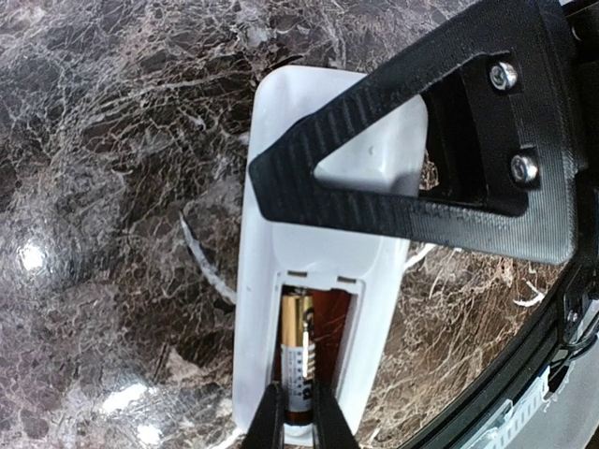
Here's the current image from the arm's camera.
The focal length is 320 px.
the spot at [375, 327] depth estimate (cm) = 9.0
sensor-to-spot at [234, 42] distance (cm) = 12.7
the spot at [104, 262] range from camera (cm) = 11.1
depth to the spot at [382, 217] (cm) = 7.0
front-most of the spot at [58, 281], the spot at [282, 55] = spot at [58, 281]
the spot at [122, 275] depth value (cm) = 11.3
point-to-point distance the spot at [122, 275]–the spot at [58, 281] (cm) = 2.8
